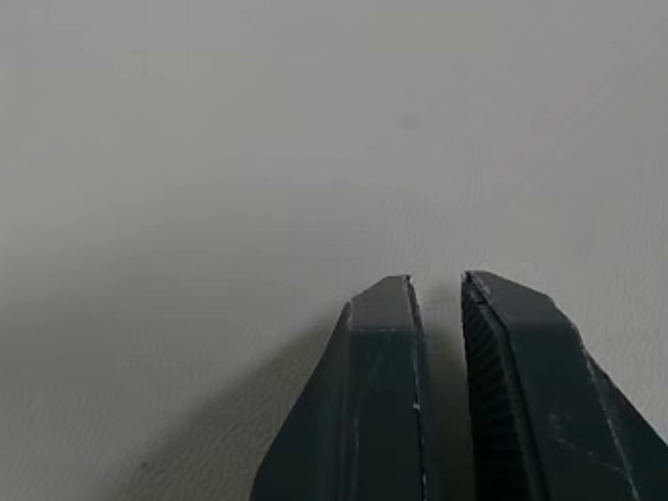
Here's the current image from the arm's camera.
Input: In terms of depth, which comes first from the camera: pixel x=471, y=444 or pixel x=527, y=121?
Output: pixel x=471, y=444
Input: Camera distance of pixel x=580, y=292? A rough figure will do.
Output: approx. 11 cm
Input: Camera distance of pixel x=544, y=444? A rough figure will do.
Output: approx. 6 cm
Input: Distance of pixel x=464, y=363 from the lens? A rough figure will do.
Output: approx. 10 cm
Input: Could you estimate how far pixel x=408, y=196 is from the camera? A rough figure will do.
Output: approx. 12 cm
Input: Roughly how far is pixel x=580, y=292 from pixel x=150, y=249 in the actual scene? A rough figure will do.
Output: approx. 6 cm
